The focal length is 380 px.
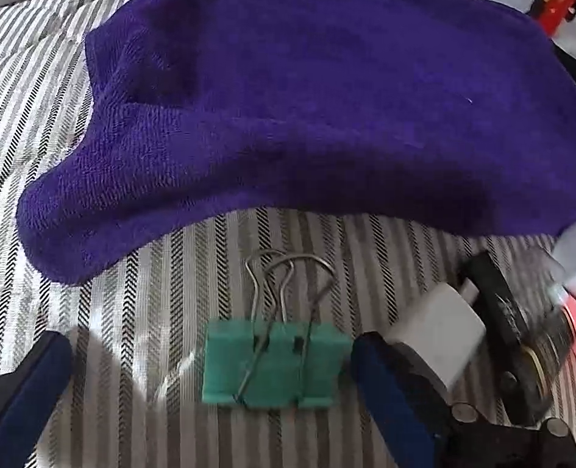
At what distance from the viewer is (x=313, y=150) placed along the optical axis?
11.7 cm

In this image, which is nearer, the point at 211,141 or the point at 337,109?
the point at 211,141

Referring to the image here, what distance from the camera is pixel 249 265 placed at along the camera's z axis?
13.1 cm

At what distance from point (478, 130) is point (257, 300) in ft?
0.555

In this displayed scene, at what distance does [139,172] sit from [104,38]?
2.89 inches

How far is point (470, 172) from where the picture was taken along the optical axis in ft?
0.427

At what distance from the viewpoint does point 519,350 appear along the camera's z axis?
0.128 meters

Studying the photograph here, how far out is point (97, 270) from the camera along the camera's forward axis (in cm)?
11.6

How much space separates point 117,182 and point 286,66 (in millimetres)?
122

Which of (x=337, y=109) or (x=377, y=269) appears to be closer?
(x=377, y=269)

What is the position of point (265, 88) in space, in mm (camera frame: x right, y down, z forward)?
(-9, -70, 170)

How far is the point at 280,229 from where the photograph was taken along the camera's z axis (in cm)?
14.1

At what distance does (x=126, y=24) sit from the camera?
129 millimetres

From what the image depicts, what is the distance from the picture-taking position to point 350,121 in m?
0.172

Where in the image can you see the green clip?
(271,367)

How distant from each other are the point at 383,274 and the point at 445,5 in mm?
252

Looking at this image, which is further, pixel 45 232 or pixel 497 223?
pixel 497 223

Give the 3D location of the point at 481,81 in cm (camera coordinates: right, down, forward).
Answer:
(14.7, -10.8, 23.3)
